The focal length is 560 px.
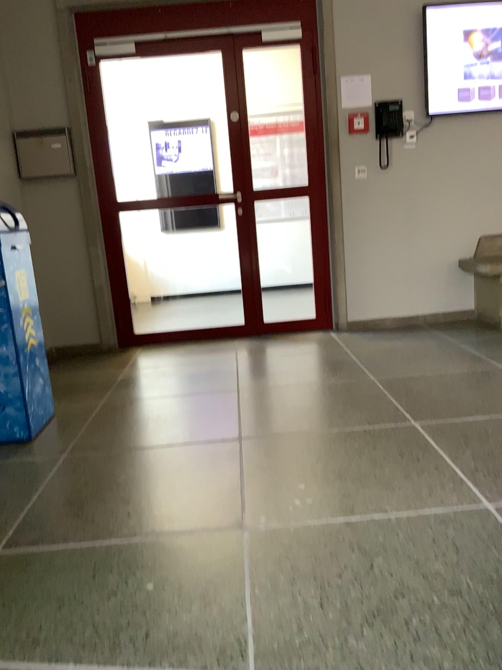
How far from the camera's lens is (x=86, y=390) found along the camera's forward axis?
319 cm

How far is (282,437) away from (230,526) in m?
0.67

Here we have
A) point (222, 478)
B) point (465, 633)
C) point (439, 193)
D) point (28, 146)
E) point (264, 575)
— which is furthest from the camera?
point (439, 193)

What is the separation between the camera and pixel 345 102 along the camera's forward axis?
399cm

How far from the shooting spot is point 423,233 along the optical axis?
4.18m

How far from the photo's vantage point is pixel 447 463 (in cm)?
192

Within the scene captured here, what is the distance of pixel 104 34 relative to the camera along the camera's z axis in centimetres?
389

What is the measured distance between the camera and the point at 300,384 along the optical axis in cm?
295

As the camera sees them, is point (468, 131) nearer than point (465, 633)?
No

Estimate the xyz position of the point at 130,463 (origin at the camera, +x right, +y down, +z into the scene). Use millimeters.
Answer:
(-454, 517, 2135)

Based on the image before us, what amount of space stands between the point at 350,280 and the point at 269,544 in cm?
294

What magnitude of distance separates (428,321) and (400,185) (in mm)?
1020

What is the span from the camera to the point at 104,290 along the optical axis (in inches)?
164

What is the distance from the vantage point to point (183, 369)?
3.47m

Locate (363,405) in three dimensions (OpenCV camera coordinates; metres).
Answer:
(0.52, 0.36, 2.57)

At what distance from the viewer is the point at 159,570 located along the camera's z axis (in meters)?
1.46

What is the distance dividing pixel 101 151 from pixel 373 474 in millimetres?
3198

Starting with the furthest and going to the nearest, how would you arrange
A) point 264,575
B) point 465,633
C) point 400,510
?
point 400,510, point 264,575, point 465,633

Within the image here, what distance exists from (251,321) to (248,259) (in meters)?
0.48

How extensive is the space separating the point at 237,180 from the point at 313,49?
1025 mm

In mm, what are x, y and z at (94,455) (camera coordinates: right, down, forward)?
(-623, 510, 2238)

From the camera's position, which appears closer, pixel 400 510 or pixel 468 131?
pixel 400 510
